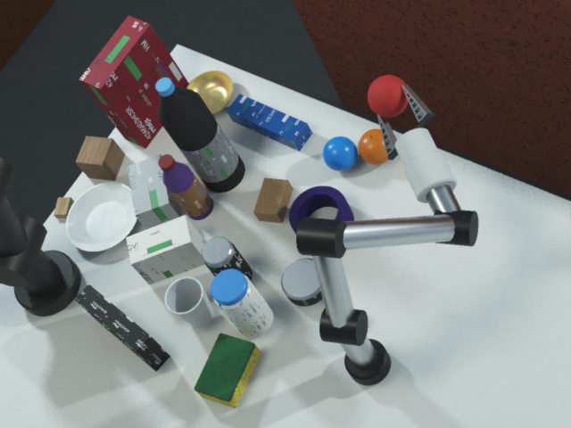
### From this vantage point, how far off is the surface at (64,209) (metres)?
2.57m.

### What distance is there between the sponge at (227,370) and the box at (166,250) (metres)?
0.26m.

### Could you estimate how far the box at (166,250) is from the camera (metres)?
2.36m.

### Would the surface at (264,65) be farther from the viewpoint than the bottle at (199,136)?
Yes.

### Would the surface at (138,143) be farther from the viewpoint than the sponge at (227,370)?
Yes.

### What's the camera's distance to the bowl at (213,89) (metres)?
2.62m.

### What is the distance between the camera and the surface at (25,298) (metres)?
2.47m.

